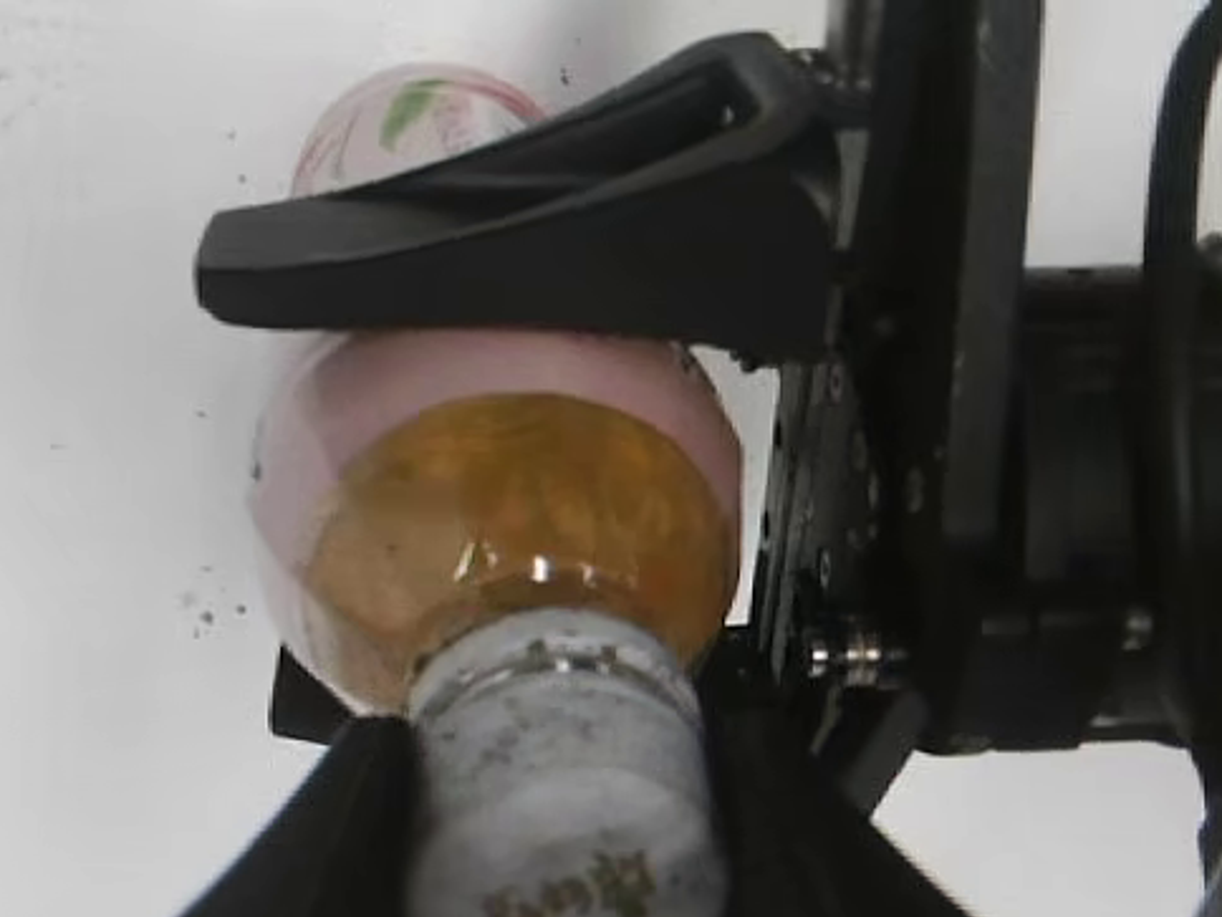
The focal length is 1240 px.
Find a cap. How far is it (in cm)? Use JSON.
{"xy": [564, 822], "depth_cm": 10.0}
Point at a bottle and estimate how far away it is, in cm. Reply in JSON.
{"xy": [503, 546], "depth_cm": 12.6}
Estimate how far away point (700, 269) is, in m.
0.133
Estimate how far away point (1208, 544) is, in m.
0.129
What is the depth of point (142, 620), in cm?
32.9
